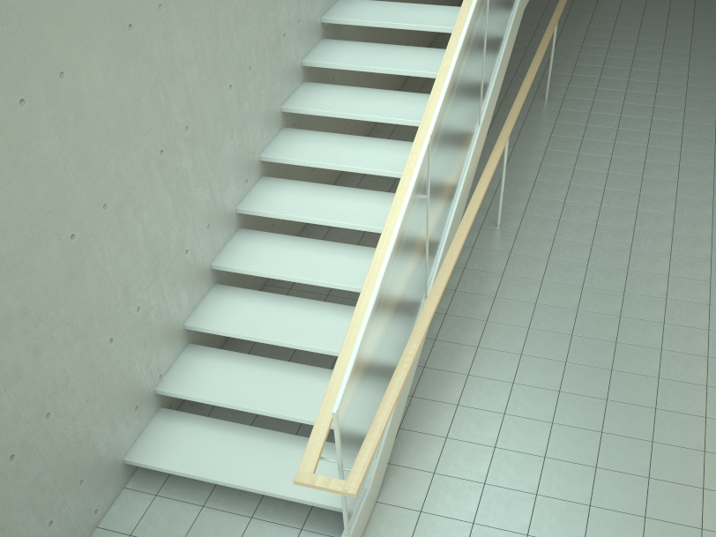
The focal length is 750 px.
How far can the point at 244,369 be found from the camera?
496cm

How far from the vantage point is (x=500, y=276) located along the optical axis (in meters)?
6.29

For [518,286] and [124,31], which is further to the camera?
[518,286]

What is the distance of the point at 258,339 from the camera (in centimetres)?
498

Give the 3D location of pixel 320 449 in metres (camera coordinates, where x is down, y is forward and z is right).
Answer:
(0.85, 3.56, -0.19)

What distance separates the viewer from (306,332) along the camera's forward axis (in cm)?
499

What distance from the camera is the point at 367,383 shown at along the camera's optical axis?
12.7ft

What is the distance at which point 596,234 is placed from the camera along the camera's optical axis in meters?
6.75

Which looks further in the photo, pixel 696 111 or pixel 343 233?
pixel 696 111

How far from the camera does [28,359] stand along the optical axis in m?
3.73

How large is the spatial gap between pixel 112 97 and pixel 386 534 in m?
2.75

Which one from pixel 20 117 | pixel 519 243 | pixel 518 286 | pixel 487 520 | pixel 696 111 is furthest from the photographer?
pixel 696 111

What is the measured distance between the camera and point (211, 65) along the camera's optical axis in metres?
5.24

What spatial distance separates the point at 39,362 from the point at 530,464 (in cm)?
288

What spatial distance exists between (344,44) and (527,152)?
2.26 m

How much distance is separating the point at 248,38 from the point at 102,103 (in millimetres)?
1735

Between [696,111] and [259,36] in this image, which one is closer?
[259,36]

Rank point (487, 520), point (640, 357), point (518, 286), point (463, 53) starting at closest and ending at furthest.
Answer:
point (487, 520), point (463, 53), point (640, 357), point (518, 286)

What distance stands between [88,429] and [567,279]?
3.89m

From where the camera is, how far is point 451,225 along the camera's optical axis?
5319 mm

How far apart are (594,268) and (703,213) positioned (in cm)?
138

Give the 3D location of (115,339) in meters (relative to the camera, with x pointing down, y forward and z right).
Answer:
(0.41, 4.40, -1.40)

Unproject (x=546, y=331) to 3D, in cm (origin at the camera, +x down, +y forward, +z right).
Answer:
(46, 567, 141)
